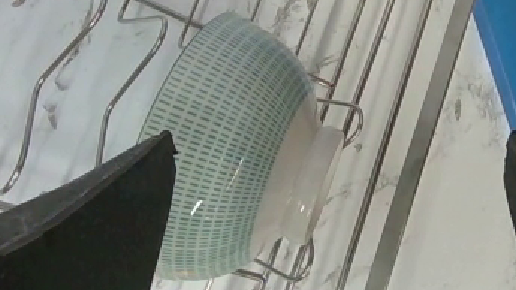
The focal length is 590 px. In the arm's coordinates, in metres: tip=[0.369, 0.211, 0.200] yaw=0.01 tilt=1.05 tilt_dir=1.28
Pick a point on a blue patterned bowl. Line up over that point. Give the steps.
Blue patterned bowl: at (259, 156)
Where the gripper would land: (259, 146)
Offset right in the image ≈ 0.001 m
Offset up in the image ≈ -0.004 m
Image right, in the arm's axes = (cos(yaw), sin(yaw)) = (cos(0.01), sin(0.01)) = (1.000, 0.010)
Image up, in the arm's axes = (-sin(yaw), cos(yaw)) = (-0.010, 1.000)
Move = offset right · image right + offset up · image up = 0.001 · (1.000, 0.010) + (-0.004) · (-0.010, 1.000) = (0.001, -0.004) m
Target = tip + move = (0.369, 0.211) + (0.001, -0.004) = (0.370, 0.207) m
Length of the move = √(0.001² + (-0.004)²) = 0.004 m
Lined up before moving (within 0.02 m)? 0.004 < 0.02, so yes
